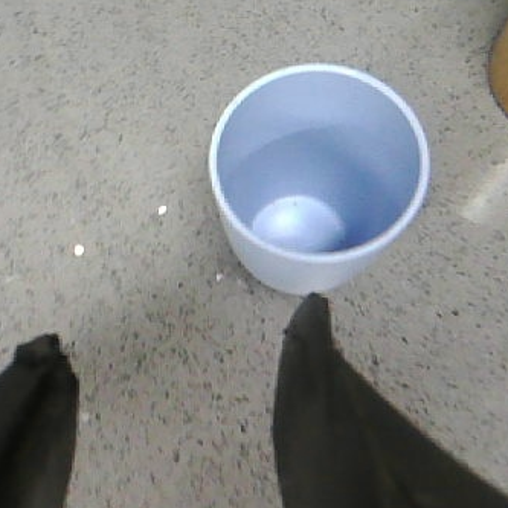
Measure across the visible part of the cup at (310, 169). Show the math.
Actual size ≈ 7.7 cm
Edges: (237, 96), (387, 246)
Size in the image = sqrt((387 - 237)^2 + (246 - 96)^2) = 212 px
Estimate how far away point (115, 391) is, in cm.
35.2
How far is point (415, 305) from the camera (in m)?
0.354
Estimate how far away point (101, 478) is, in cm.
33.9
